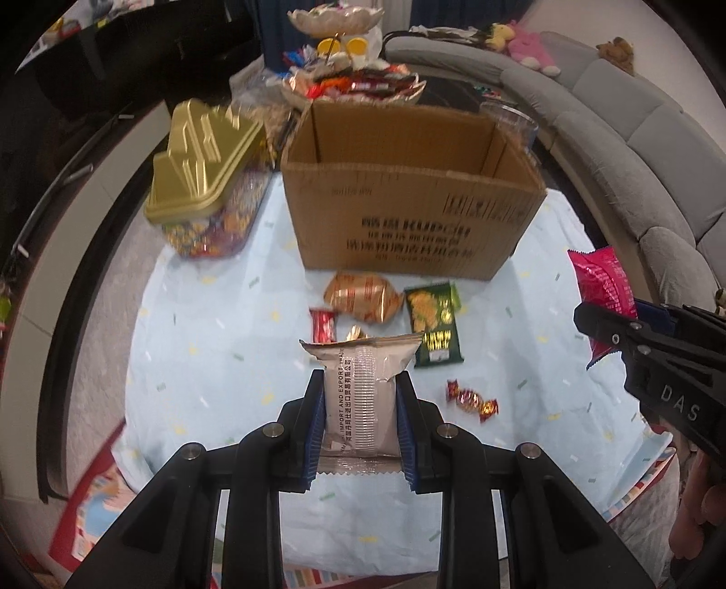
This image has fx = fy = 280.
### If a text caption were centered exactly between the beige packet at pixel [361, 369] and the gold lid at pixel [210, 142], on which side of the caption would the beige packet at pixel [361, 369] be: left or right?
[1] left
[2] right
[2]

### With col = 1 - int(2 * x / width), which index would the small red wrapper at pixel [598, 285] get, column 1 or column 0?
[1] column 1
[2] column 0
[2]

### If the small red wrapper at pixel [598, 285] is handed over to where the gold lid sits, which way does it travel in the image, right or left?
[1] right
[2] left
[2]

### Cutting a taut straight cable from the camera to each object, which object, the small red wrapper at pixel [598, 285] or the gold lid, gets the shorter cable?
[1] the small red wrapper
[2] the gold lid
[1]

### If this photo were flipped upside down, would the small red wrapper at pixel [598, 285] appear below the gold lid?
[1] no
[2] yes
[1]

